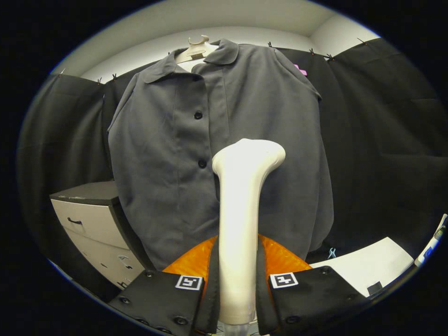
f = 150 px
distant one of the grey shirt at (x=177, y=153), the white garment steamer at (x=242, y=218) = grey shirt
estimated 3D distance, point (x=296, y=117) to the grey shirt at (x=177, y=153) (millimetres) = 216
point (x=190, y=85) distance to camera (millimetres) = 251
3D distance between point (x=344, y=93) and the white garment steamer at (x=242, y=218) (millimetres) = 1236
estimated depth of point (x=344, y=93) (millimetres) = 708
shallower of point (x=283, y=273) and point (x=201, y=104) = point (x=283, y=273)
